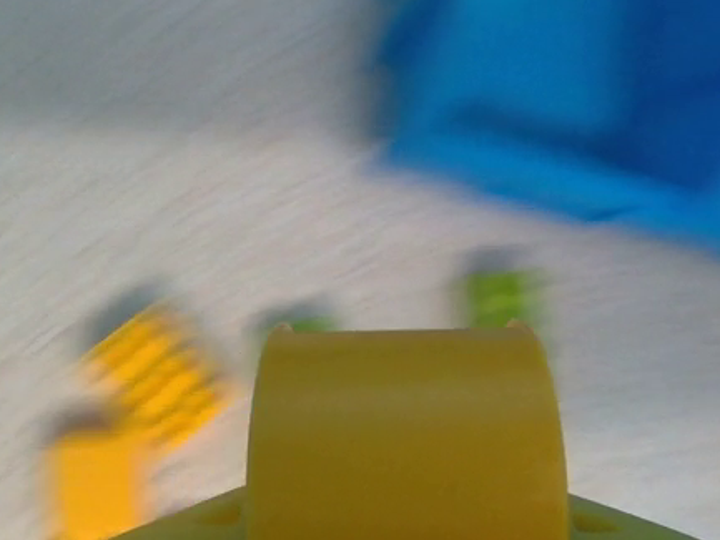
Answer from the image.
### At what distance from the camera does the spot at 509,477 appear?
Around 6.1 cm

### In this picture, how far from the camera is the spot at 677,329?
Around 34.3 cm

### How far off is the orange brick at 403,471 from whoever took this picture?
Around 6.1 cm

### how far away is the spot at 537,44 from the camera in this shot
Around 33.1 cm

